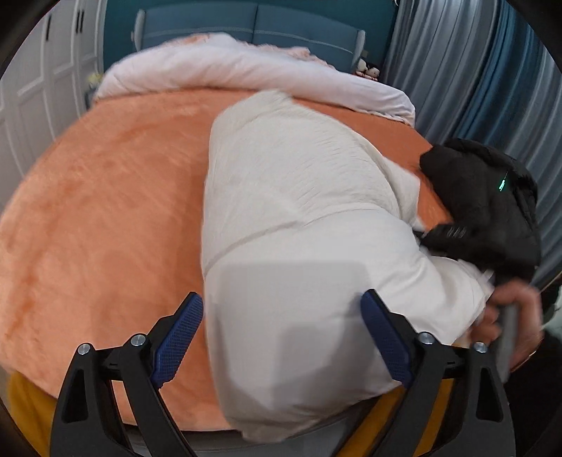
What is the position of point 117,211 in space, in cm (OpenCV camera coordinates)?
(-26.7, -3.7, 27.3)

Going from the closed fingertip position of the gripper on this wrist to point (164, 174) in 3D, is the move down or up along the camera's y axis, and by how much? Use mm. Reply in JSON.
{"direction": "up", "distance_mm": 146}

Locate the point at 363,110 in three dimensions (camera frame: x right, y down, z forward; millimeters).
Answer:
(402, -624, 904)

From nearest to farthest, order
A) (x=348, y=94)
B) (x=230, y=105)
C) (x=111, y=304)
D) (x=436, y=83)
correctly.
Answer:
(x=111, y=304) < (x=230, y=105) < (x=348, y=94) < (x=436, y=83)

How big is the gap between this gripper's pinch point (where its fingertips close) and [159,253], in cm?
19.8

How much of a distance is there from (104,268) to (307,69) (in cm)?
99.8

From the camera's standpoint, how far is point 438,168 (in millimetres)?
502

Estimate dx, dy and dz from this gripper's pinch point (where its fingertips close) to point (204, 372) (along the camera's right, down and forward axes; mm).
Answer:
(-75, 96, 36)

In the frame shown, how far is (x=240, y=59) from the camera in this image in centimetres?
67.5

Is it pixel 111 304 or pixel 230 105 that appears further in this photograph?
pixel 230 105

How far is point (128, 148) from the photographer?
1.276 ft

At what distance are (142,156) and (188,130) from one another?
0.150 metres

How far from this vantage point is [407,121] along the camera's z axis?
3.295 ft

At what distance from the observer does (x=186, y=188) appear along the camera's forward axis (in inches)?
13.20

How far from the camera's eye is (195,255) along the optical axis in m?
0.259

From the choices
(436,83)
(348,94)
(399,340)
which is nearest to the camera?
(399,340)

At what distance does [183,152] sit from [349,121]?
0.638 metres

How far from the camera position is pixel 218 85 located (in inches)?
29.43

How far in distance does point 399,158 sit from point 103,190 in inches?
31.87

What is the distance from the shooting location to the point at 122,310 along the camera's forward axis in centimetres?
18.7

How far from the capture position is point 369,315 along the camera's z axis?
0.339 ft

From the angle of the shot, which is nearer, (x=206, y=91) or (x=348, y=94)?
(x=206, y=91)

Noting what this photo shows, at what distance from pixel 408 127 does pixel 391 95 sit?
0.688 ft

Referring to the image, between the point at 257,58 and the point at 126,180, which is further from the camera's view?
the point at 257,58

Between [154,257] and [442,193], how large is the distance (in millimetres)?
685

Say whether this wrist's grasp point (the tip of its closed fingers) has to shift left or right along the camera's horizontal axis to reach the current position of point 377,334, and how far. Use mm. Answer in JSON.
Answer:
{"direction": "right", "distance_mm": 46}

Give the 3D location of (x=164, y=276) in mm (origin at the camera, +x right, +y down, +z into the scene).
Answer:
(-143, 51, 230)
